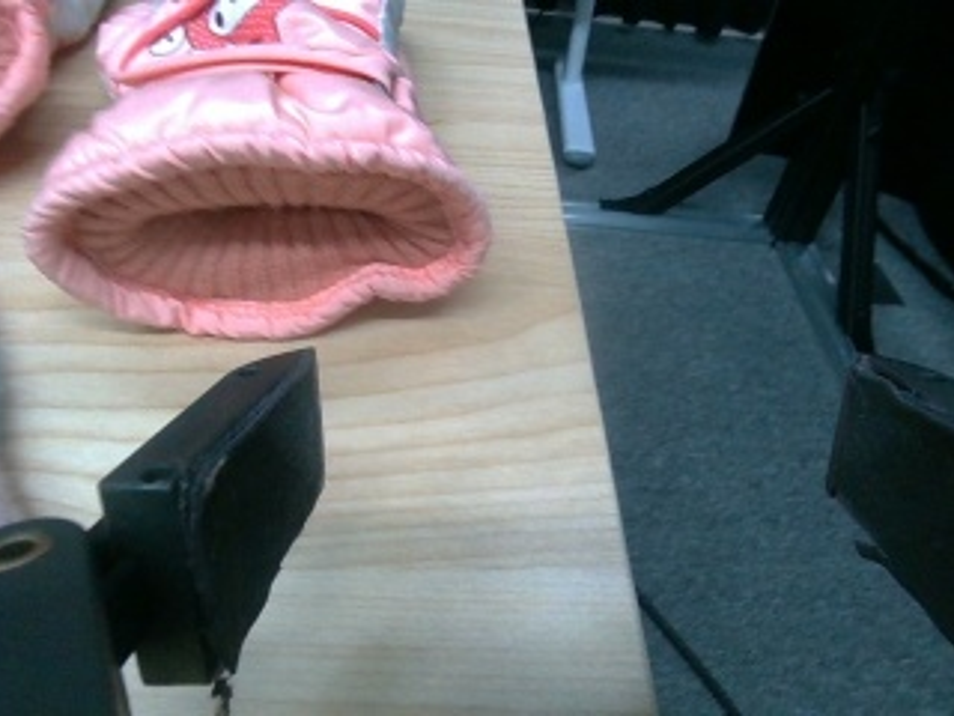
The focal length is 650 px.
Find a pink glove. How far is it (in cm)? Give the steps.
Pixel: (254, 201)
Endpoints: (52, 168), (454, 168)
Size in pixels = 454 - 52 = 402 px
Real size ~ 8.1 cm
Depth = focal length * real size / size in pixels = 650 * 8.1 / 402 = 13.1 cm
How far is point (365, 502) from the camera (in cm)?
13.6
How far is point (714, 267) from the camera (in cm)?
122.6
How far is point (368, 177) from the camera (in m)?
0.136
